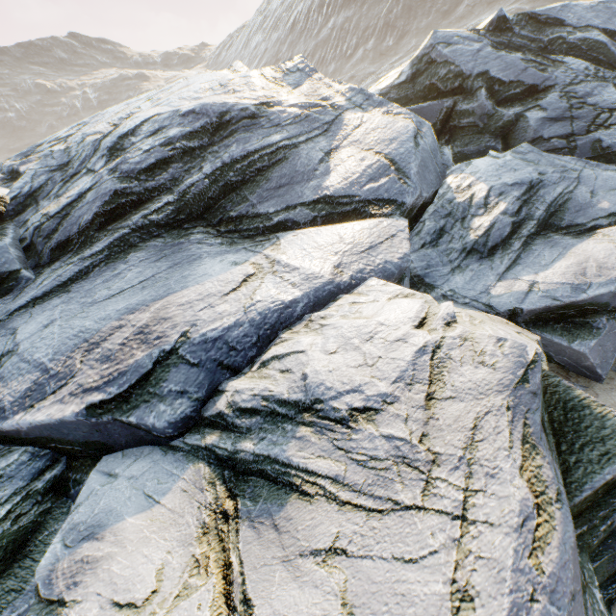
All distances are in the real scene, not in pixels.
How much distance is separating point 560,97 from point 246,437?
51.6 feet

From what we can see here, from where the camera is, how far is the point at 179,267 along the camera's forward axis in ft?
24.7

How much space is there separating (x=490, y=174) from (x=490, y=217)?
201 centimetres

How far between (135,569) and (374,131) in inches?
453

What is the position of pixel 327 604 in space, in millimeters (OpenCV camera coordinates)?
(172, 2591, 2688)

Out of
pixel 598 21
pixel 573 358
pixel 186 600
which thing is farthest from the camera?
pixel 598 21

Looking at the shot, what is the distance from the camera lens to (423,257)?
28.9 feet

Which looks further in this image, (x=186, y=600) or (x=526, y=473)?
(x=186, y=600)

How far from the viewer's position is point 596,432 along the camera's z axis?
11.6 ft

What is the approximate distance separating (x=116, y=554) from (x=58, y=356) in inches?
151

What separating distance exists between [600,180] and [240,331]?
10.6m

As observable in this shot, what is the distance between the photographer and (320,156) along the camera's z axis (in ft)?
31.0

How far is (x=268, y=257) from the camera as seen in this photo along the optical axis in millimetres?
7254

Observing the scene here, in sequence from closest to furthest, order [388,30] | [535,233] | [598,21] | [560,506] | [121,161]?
[560,506]
[535,233]
[121,161]
[598,21]
[388,30]

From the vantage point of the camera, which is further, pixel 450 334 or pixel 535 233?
pixel 535 233

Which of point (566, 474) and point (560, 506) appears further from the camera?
point (566, 474)

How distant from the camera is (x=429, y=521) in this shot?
2.78m

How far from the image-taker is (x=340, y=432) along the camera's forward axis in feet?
12.0

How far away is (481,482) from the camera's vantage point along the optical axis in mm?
2832

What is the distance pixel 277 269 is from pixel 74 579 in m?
5.52

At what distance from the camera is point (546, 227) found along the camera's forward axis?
8.28 m

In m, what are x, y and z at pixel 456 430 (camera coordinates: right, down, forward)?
(1.55, 1.28, 3.20)

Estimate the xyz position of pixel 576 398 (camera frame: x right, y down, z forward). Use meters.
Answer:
(3.40, 1.16, 3.91)
